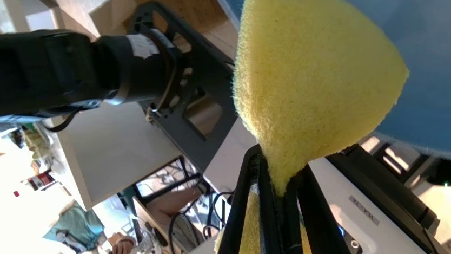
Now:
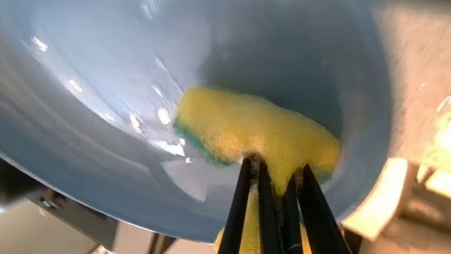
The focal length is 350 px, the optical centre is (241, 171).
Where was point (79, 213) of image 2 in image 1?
[182, 129]
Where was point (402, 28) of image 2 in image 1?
out of view
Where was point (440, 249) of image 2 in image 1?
out of view
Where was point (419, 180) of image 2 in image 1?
out of view
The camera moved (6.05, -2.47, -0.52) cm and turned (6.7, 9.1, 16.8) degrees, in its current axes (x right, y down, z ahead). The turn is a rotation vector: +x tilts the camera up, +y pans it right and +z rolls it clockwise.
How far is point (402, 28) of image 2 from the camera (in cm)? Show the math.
Match in image 1: out of view, so can't triangulate
Estimated depth ~ 19.6 cm
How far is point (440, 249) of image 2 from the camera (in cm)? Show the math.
Match in image 1: out of view, so can't triangulate
Estimated depth ~ 117.7 cm
